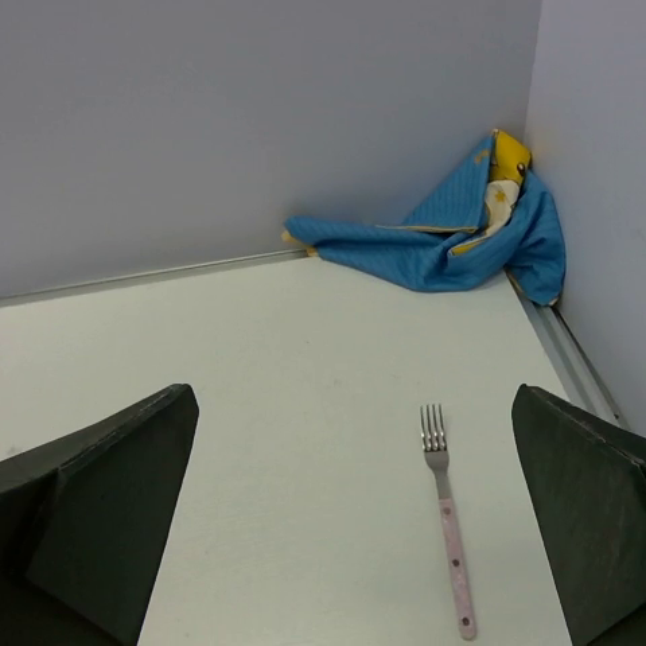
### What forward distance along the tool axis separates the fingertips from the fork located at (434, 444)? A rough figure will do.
175 millimeters

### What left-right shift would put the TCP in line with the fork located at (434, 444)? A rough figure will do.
Right 83 millimeters

